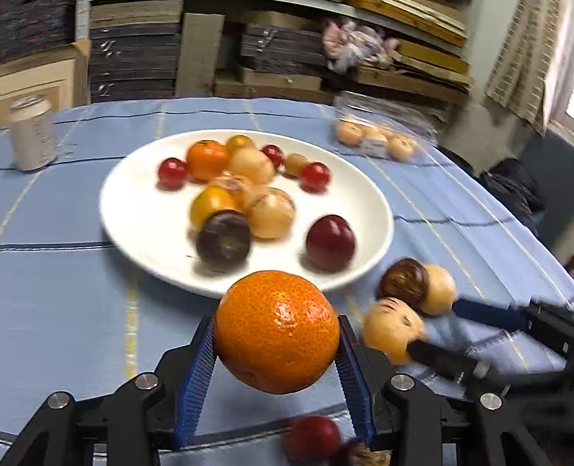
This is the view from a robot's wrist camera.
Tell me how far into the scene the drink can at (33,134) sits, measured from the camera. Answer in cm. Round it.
27cm
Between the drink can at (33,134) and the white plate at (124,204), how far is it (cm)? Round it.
20cm
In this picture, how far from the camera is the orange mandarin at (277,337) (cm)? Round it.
10cm
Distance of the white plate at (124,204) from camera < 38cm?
yes
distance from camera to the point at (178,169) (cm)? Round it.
28cm
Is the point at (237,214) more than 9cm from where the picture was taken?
yes
